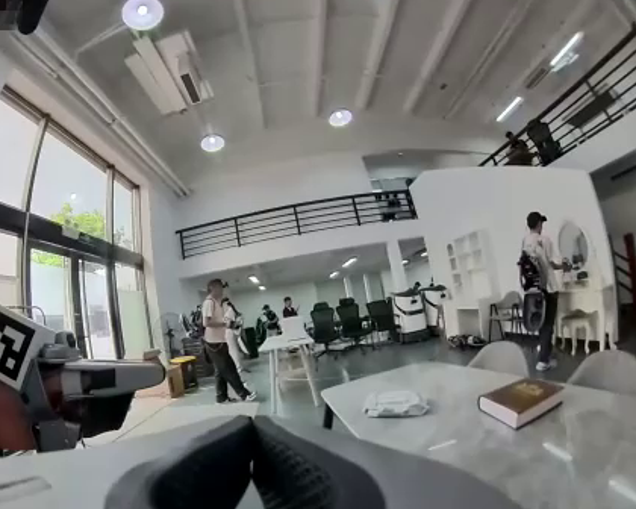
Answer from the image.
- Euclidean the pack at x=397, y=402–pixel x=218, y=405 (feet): 9.1
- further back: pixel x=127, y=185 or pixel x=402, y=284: pixel x=402, y=284
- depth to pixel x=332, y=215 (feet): 20.0
